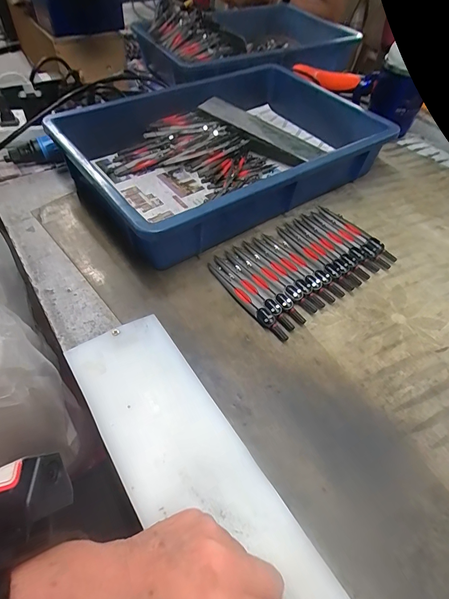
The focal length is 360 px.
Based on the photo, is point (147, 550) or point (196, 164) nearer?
point (147, 550)

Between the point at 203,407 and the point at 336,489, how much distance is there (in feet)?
0.410

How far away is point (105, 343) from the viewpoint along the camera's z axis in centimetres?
34.5

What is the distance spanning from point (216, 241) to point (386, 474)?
29.9cm

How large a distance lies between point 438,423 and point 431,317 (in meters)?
0.128

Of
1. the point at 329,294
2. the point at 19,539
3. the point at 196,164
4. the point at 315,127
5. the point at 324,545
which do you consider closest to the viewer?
the point at 19,539

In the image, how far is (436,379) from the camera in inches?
13.89

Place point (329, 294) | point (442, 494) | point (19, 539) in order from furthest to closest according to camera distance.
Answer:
point (329, 294), point (442, 494), point (19, 539)

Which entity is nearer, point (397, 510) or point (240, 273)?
point (397, 510)

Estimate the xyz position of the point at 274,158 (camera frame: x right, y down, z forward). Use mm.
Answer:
(79, -223, 561)

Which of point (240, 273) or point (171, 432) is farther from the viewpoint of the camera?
point (240, 273)

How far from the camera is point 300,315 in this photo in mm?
384

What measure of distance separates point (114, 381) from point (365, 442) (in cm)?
22.7

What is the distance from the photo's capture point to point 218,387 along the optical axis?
333 millimetres

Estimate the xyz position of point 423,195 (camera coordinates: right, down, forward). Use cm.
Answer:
(30.8, -16.0, 55.0)

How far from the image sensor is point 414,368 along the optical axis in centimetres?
35.9

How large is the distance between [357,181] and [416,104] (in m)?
0.197

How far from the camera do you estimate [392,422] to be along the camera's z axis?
1.058 feet

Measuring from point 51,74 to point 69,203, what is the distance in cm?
29.7

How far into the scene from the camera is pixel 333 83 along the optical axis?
75.3 cm

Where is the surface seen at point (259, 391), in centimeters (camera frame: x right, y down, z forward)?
(3.3, 8.6, 33.2)

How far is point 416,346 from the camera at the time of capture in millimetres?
376

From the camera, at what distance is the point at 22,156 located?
515 mm
